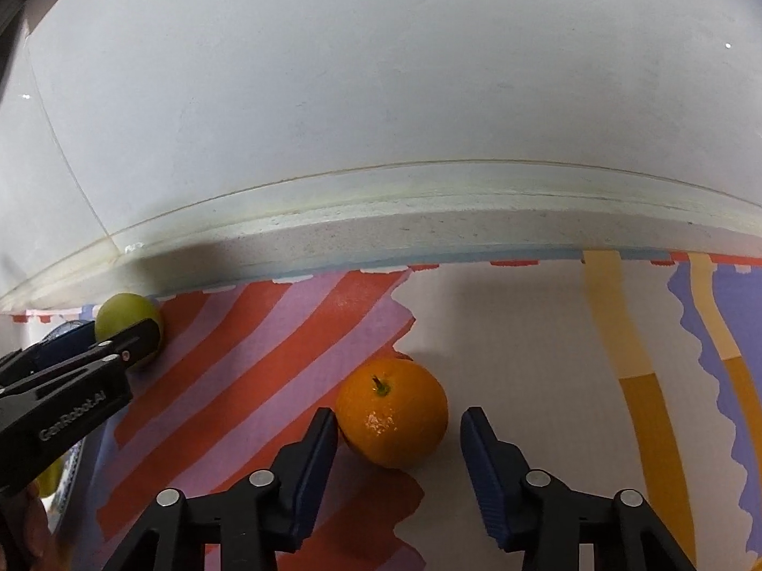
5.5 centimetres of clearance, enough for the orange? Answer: yes
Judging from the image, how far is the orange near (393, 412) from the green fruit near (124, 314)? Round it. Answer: 17 centimetres
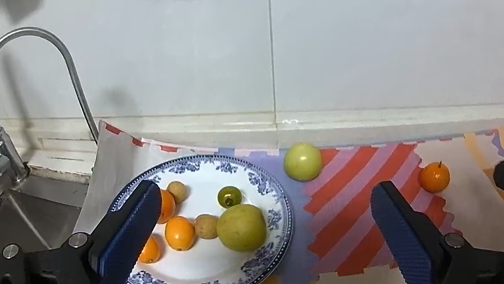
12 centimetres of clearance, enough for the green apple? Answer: yes
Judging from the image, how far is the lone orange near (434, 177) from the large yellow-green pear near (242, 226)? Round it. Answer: 23 centimetres
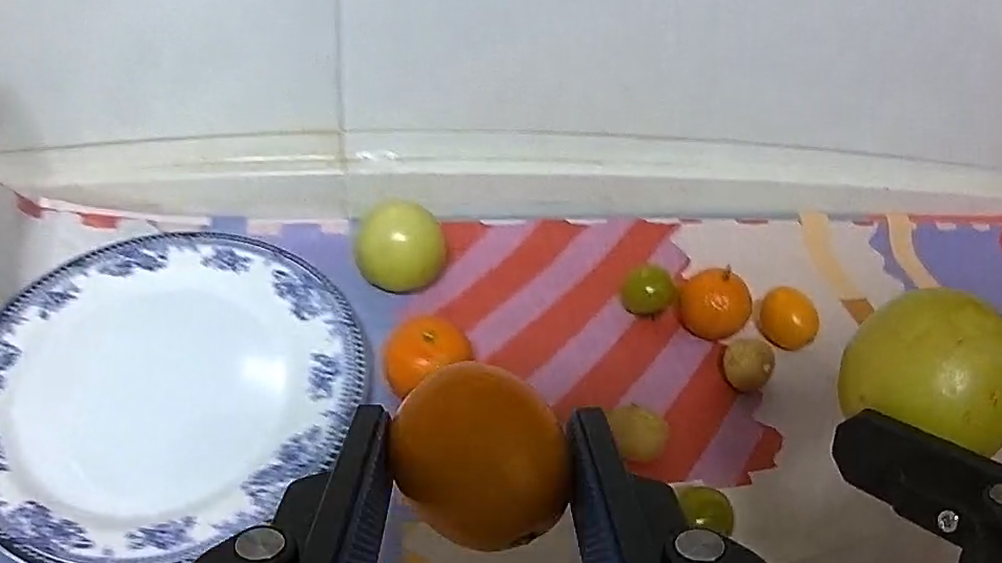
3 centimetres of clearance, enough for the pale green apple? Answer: no
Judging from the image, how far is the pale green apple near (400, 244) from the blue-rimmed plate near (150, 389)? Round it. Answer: 15 centimetres
